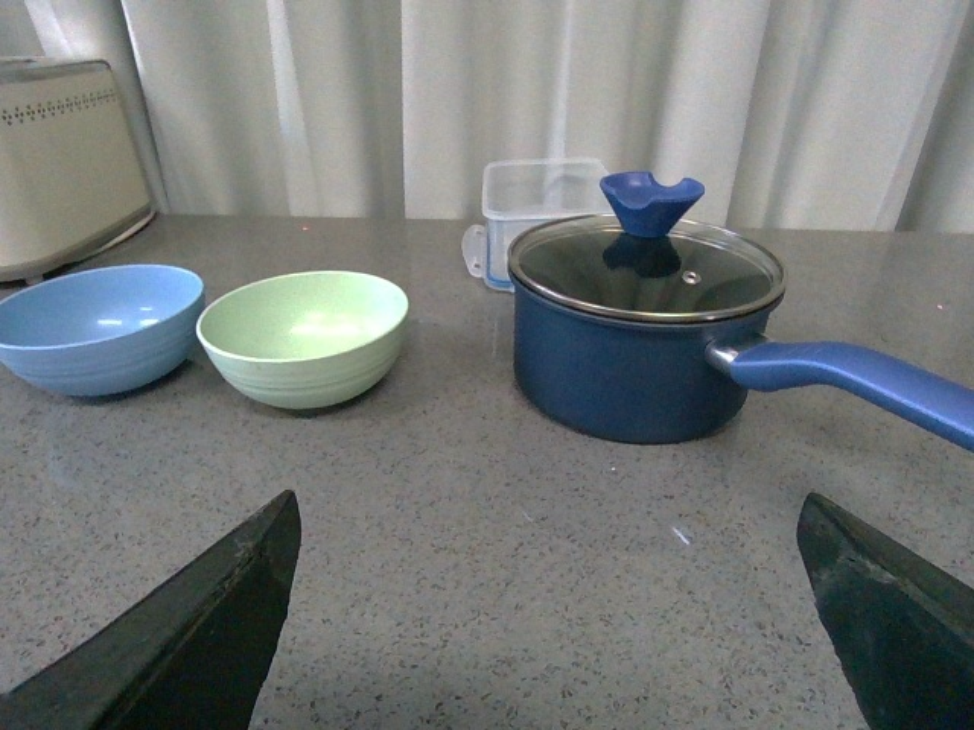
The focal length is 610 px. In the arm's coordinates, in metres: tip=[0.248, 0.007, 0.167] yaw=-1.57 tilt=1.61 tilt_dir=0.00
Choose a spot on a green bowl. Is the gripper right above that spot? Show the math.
Green bowl: pixel (309, 338)
Spot straight below the gripper: below the picture
Error right in the picture ≈ -0.143 m
Error up in the picture ≈ 0.327 m
Picture right, in the arm's axes = (cos(yaw), sin(yaw)) = (cos(-1.57), sin(-1.57)) = (0.001, -1.000)
Picture up, in the arm's axes = (-sin(yaw), cos(yaw)) = (1.000, 0.001)
Move = error right · picture right + error up · picture up = -0.143 · (0.001, -1.000) + 0.327 · (1.000, 0.001) = (0.327, 0.143) m
Target = tip + move = (0.248, 0.007) + (0.327, 0.143) = (0.575, 0.150) m
Distance to move = √(0.327² + 0.143²) = 0.357 m
Lined up (within 0.02 m)? 0.357 ≥ 0.02, so no
